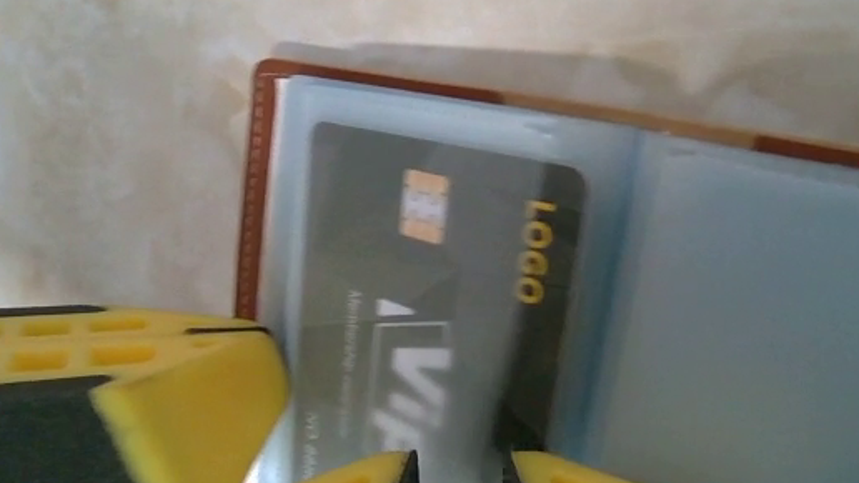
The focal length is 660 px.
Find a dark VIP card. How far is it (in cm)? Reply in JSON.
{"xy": [441, 257], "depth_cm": 10.4}
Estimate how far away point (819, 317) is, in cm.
7.4
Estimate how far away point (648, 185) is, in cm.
8.4
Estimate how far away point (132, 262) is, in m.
0.180
